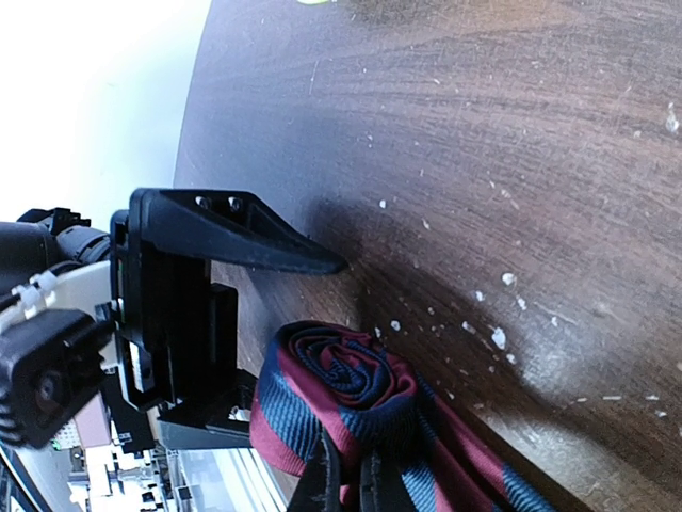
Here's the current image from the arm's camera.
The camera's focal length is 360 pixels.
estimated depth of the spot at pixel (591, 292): 7 cm
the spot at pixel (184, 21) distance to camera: 52 cm
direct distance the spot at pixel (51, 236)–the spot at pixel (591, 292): 24 cm
